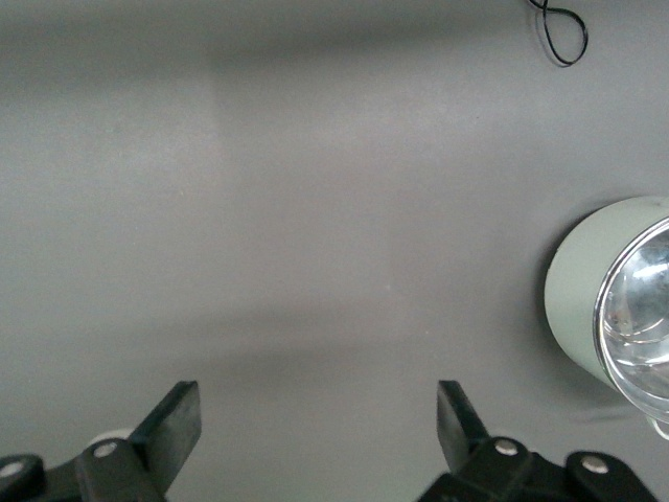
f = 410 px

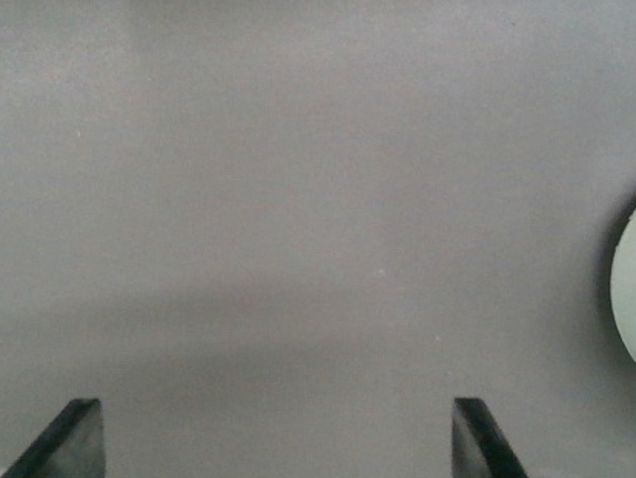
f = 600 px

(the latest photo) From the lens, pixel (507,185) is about 55 cm away.
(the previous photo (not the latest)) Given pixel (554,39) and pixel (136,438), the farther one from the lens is pixel (554,39).
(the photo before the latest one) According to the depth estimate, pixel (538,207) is 54 cm from the camera.
